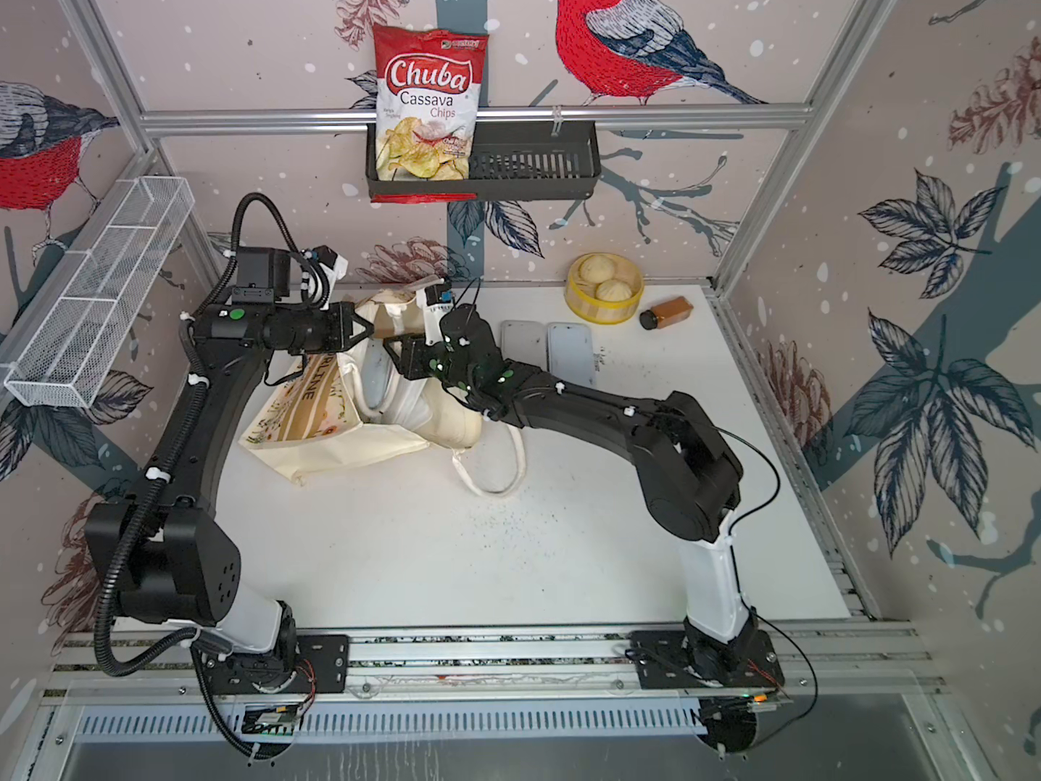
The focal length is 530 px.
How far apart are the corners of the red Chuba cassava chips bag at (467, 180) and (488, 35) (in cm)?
22.9
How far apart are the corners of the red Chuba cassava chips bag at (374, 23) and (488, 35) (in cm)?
18.4
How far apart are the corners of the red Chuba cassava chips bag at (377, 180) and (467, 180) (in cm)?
15.7
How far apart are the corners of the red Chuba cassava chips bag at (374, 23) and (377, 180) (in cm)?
23.9
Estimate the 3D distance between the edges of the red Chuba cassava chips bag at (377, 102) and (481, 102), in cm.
17.1
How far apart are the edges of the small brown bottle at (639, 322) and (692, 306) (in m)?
0.127
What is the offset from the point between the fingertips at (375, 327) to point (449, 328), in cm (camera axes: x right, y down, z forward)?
11.1, 0.1, -8.1
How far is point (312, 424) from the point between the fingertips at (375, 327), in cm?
17.7
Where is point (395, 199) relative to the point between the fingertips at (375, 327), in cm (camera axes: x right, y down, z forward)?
1.7, -23.0, 14.7
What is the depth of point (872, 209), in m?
0.819
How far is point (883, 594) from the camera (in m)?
0.826
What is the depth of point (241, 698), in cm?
72.8
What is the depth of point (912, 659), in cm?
75.7
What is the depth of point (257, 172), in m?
1.053
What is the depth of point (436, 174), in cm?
89.0
